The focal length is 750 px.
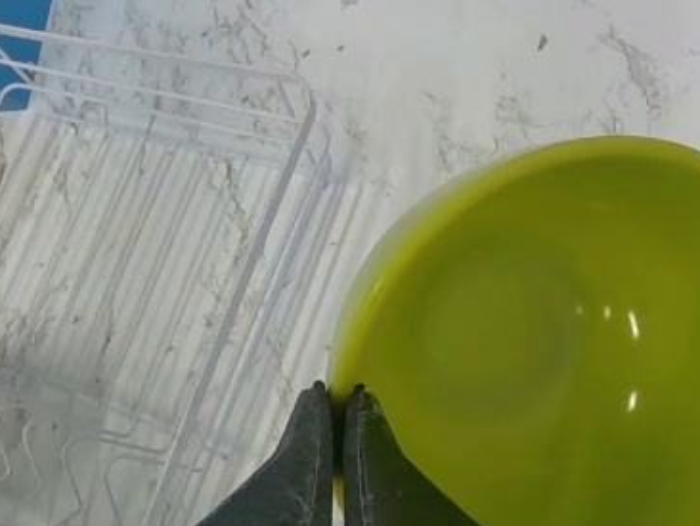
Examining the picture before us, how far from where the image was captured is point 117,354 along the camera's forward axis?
1.737 ft

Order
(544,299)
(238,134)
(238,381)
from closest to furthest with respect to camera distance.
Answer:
(544,299) → (238,381) → (238,134)

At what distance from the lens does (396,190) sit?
50.1 cm

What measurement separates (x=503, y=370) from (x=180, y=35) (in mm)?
489

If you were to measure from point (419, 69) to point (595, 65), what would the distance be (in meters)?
0.116

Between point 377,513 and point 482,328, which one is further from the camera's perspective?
point 482,328

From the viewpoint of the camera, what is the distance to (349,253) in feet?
1.633

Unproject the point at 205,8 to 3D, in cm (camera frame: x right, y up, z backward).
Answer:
(-11.4, 20.1, -60.3)

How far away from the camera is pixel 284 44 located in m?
0.567

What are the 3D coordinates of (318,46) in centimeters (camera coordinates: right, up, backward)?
(-2.3, 15.8, -55.7)

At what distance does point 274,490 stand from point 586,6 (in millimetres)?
479

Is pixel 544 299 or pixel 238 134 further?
pixel 238 134

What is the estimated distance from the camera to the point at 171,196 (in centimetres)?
55.8

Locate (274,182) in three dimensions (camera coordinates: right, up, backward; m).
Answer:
(-0.053, 0.056, -0.535)

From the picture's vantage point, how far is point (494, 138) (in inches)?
19.30

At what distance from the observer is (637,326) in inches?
7.64

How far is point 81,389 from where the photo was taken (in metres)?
0.531

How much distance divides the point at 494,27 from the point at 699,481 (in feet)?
1.315

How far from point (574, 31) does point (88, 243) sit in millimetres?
378

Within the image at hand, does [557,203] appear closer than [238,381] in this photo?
Yes

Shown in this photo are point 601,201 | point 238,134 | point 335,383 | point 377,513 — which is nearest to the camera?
point 377,513

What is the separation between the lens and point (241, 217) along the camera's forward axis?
53.2 cm

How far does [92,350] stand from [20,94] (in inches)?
9.52
